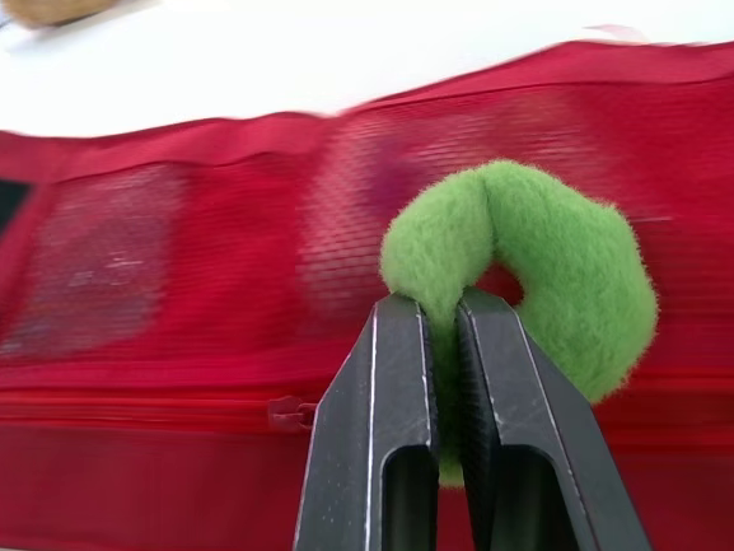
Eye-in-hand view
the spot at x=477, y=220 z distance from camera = 95 mm.
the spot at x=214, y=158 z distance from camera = 186 mm.
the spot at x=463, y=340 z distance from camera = 75 mm.
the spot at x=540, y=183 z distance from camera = 98 mm.
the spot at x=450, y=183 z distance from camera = 101 mm.
